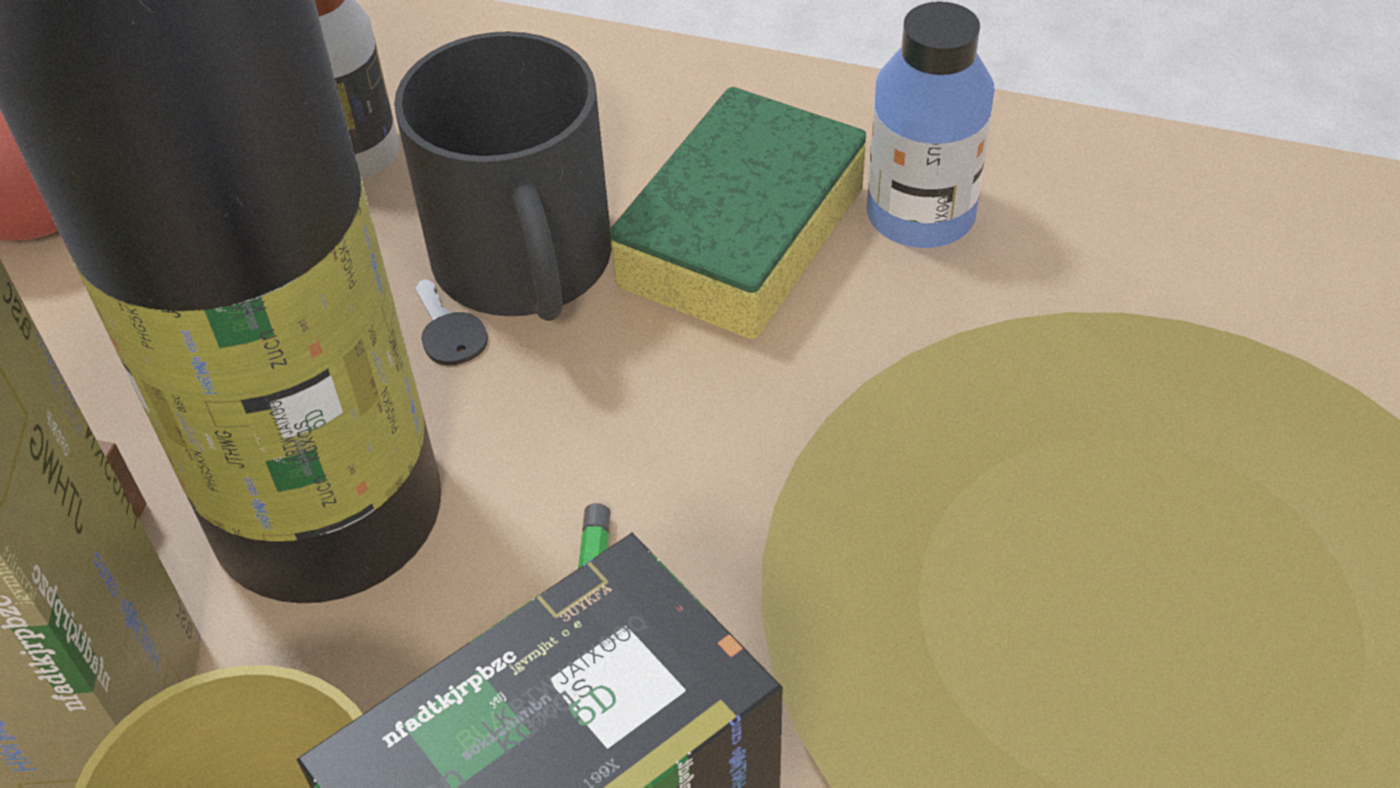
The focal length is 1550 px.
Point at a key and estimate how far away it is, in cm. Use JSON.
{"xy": [449, 331], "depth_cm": 63.8}
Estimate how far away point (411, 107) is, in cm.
62.0
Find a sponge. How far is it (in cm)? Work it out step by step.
Location: (739, 211)
Opposite edges: (669, 157), (812, 259)
Apparent size = √((812 - 669)² + (259 - 157)²) = 176 px
Physical size ≈ 7.4 cm
Depth = focal length · physical size / apparent size = 1550 · 7.4 / 176 = 65.2 cm
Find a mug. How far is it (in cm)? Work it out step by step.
Location: (513, 190)
Opposite edges: (488, 32), (517, 315)
Apparent size = √((517 - 488)² + (315 - 32)²) = 284 px
Physical size ≈ 11.6 cm
Depth = focal length · physical size / apparent size = 1550 · 11.6 / 284 = 63.3 cm
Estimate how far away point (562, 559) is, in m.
0.568
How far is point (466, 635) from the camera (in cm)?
54.8
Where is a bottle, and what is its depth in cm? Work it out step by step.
Location: (930, 129)
Opposite edges: (873, 116), (988, 132)
Apparent size = √((988 - 873)² + (132 - 116)²) = 116 px
Physical size ≈ 4.7 cm
Depth = focal length · physical size / apparent size = 1550 · 4.7 / 116 = 62.8 cm
